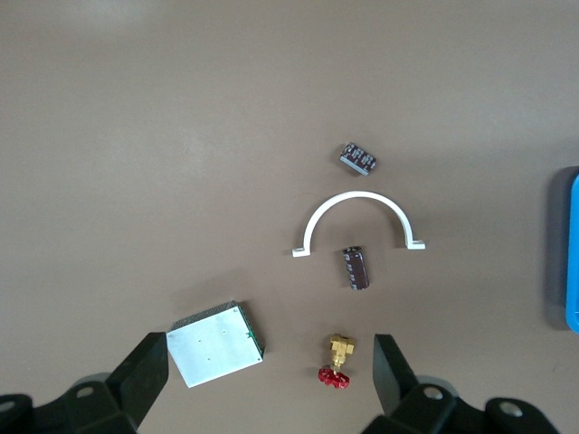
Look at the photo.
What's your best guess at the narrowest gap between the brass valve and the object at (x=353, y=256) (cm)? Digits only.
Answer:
9
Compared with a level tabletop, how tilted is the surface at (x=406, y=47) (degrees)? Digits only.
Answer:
0
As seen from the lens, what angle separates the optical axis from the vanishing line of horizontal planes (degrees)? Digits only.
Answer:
81
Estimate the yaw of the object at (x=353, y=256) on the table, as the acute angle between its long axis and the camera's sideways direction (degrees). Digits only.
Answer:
75
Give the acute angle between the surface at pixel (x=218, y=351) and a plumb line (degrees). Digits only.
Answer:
90
